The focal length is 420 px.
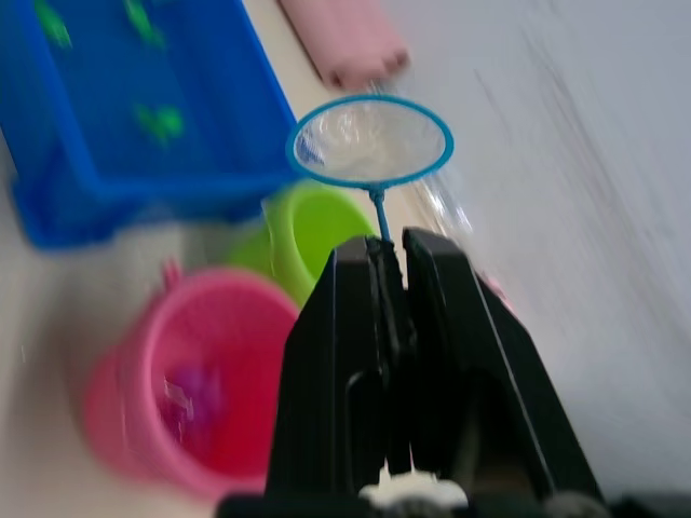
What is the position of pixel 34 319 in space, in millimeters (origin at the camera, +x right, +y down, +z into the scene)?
(-175, 36, 236)

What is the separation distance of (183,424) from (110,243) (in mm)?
134

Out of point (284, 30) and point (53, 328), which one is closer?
point (53, 328)

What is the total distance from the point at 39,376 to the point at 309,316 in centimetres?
22.9

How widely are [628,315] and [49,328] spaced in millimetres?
813

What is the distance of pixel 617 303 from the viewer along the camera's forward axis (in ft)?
2.362

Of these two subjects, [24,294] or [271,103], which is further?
[271,103]

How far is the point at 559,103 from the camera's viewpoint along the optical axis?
2.222 ft

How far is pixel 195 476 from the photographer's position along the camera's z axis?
6.45 inches

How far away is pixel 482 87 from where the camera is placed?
716 mm

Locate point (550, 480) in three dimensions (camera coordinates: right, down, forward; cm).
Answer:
(3.0, 3.3, 6.2)

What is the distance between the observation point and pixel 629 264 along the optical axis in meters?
0.699

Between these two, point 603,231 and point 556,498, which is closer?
point 556,498

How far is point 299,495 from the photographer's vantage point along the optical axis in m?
0.062

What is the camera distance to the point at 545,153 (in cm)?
70.4

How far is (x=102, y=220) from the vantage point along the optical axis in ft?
0.855

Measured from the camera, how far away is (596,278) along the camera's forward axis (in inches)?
28.43

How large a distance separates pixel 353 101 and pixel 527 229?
0.617m

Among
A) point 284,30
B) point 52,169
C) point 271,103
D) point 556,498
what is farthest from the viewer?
point 284,30

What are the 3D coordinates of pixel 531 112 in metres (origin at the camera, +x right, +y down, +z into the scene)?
(0.311, -0.239, 0.698)

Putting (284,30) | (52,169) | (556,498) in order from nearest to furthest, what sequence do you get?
(556,498), (52,169), (284,30)

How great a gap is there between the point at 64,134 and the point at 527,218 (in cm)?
69.8

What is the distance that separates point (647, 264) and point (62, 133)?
798mm
